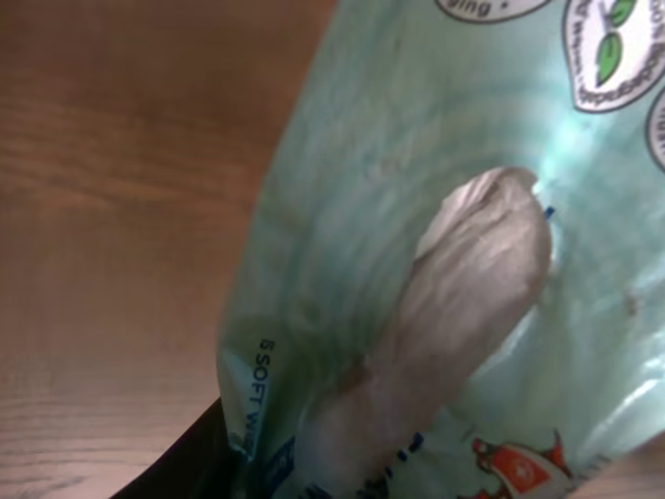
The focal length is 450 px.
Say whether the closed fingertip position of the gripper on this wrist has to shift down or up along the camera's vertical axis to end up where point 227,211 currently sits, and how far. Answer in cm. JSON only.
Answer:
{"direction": "up", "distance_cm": 6.3}

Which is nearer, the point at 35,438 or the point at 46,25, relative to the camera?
the point at 35,438

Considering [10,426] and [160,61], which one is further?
[160,61]

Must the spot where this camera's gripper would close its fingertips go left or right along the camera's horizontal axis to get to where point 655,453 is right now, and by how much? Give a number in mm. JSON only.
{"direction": "right", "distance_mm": 346}

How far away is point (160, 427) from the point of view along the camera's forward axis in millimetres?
312

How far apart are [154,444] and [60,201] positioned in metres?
0.18

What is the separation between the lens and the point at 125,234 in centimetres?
31.7

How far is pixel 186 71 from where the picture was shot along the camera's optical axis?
34.3 centimetres

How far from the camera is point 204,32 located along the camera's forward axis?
351mm

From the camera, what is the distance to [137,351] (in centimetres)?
31.2

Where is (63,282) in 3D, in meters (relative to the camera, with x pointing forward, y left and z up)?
(0.300, 0.182, -0.022)

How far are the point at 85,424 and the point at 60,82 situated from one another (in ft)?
0.78

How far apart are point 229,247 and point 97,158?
0.11m

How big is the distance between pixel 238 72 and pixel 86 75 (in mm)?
110

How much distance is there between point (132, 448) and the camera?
0.998 ft

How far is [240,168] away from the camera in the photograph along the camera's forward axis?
1.151ft

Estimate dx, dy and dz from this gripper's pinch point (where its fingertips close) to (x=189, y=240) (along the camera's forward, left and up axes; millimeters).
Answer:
(236, 104, 41)

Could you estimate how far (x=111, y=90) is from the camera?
1.059 ft

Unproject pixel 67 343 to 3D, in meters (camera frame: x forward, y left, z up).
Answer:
(0.297, 0.177, -0.063)

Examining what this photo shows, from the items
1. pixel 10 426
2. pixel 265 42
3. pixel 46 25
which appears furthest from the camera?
pixel 265 42

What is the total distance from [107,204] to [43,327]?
0.302 ft

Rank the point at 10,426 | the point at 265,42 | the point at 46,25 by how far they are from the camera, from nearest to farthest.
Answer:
the point at 10,426 < the point at 46,25 < the point at 265,42

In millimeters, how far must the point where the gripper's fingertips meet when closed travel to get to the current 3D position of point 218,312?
253

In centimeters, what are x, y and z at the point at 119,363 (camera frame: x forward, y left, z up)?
(30.7, 14.6, -7.9)

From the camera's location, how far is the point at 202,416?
3.05 inches

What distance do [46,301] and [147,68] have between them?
182mm
